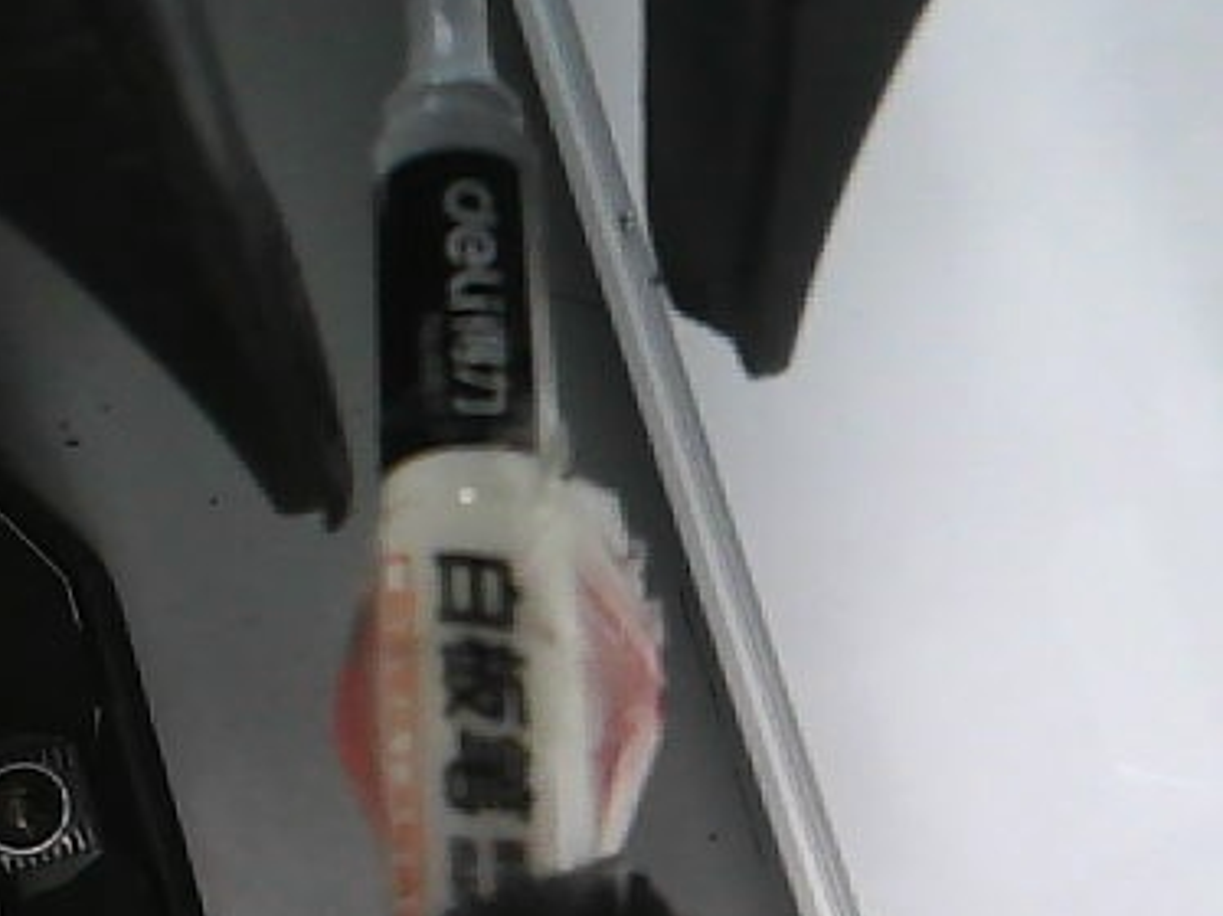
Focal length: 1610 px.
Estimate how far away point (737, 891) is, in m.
1.090
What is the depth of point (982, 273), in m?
0.354
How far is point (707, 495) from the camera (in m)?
0.428
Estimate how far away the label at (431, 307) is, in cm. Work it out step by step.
Real size ~ 1.2 cm
Endpoints: (380, 310), (527, 304)
Apparent size = sqrt((527 - 380)**2 + (310 - 304)**2) = 147 px
Distance = focal length * real size / apparent size = 1610 * 1.2 / 147 = 13.1 cm
